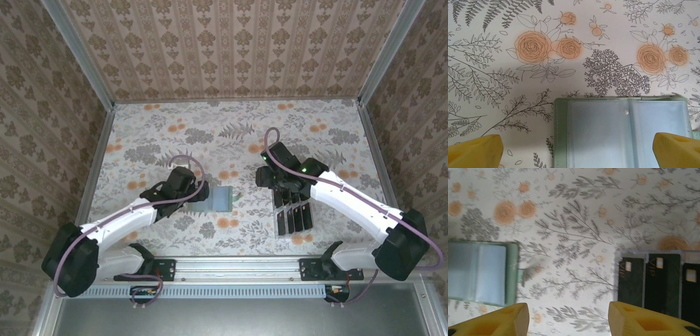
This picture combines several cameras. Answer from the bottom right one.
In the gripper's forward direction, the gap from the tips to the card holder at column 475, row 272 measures 6.6 in.
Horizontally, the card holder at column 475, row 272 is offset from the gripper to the left.
